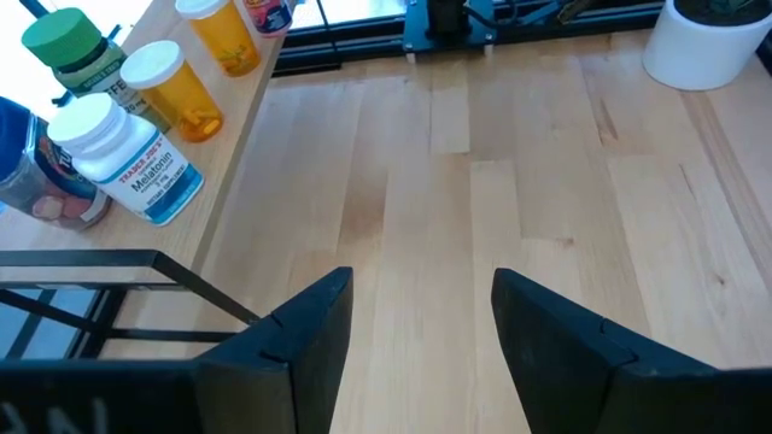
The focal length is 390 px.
Aiming the tool tip at the white cap at pixel <153, 62> without moving forward requires 17.5 cm to the left and 6.7 cm up.
The lateral correction needed for the black frame rail at pixel <94, 327> is to the left.
The vertical component of the black frame rail at pixel <94, 327>'s offset from the gripper axis, in the wrist image, is 17.9 cm down.
